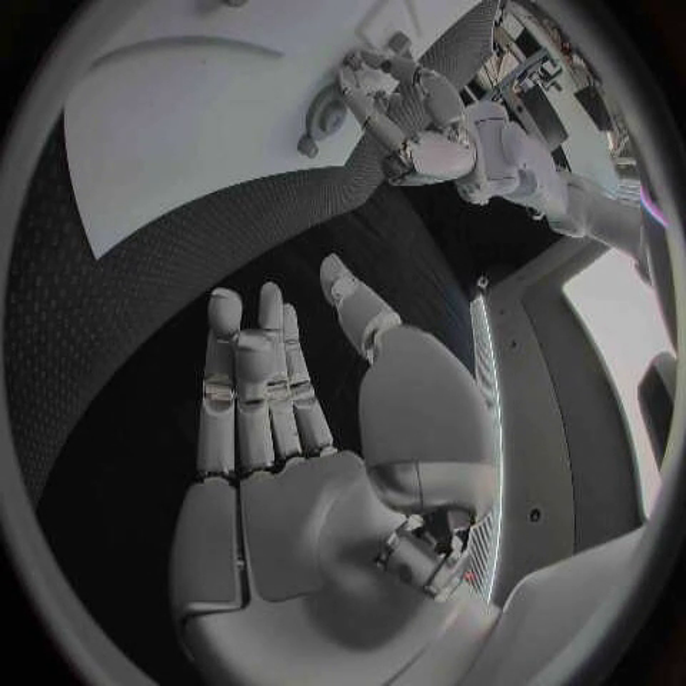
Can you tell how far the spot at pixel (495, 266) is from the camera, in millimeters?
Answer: ~1634 millimeters
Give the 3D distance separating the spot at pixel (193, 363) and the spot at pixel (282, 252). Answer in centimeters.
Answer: ~42.3 centimeters
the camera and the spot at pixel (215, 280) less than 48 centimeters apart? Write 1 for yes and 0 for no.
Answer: 1
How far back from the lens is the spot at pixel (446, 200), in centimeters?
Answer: ~135.8 centimeters
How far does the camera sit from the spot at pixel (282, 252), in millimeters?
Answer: ~652 millimeters
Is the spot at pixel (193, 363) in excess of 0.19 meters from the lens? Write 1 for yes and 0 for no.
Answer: 1
